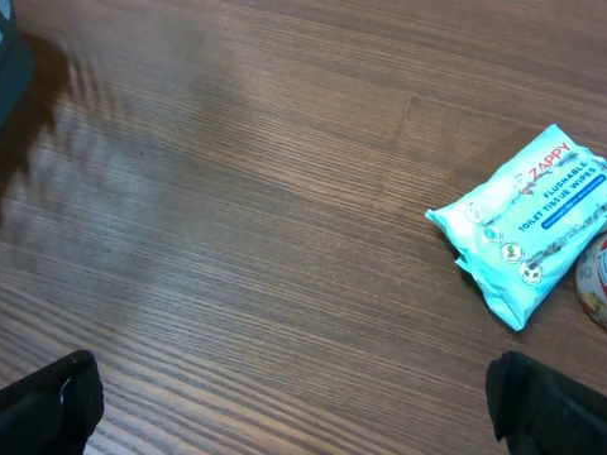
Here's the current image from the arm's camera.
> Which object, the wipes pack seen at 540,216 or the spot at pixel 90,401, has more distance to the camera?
the wipes pack seen at 540,216
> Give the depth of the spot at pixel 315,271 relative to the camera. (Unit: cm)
approximately 26.2 cm
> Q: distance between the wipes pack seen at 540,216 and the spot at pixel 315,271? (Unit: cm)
approximately 13.8 cm
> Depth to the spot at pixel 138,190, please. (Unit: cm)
approximately 27.7 cm
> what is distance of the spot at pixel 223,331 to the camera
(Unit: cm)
approximately 24.9 cm
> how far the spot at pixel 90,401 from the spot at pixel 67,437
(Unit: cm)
approximately 0.9 cm
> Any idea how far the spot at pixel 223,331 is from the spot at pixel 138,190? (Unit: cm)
approximately 11.2 cm
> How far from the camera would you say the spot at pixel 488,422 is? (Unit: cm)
approximately 23.6 cm
